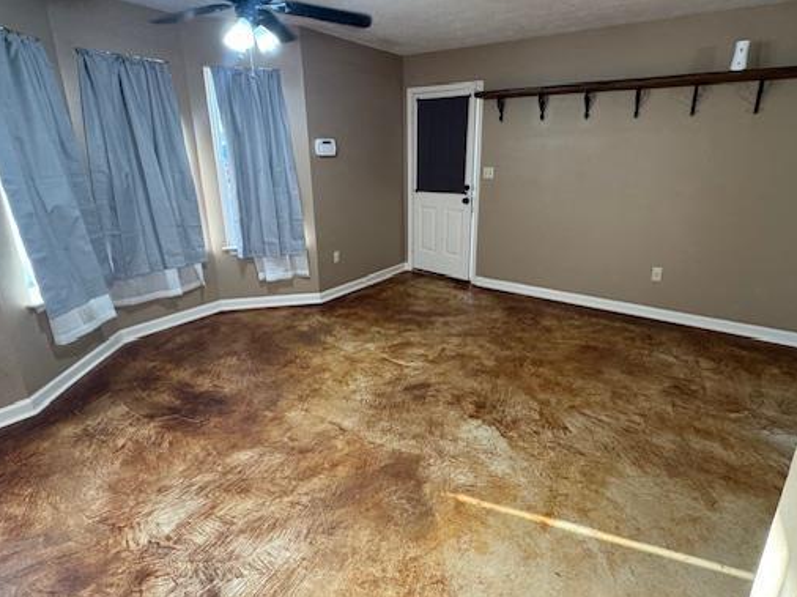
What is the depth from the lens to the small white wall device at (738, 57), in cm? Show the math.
Edge pixels: (744, 39), (737, 71)
True size parallel to the image plane ≈ 21.8 cm
Size in the image = √((744 - 737)² + (71 - 39)²) = 33 px
Focal length ≈ 420 px
Distance = focal length · true size / size in the image = 420 · 21.8 / 33 = 277.5 cm
